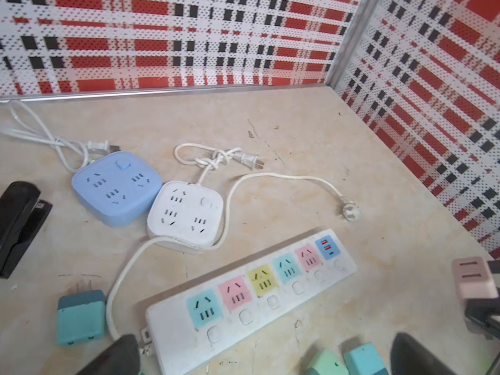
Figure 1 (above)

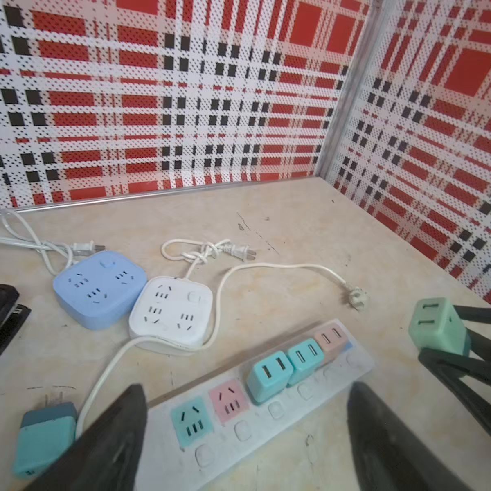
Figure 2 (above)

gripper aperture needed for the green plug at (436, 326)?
4.3 centimeters
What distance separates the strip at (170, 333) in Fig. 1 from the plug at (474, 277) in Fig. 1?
That's roughly 29.4 centimeters.
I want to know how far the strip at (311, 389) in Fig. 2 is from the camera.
The camera is 32.1 centimeters from the strip at (311, 389) in Fig. 2.
